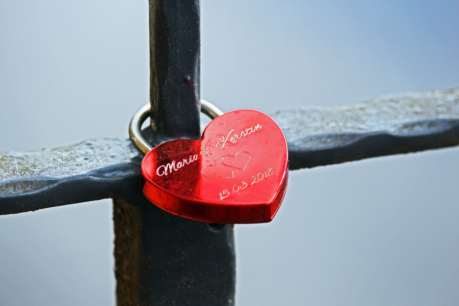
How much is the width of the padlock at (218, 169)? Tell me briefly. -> Approximately 2.0 inches.
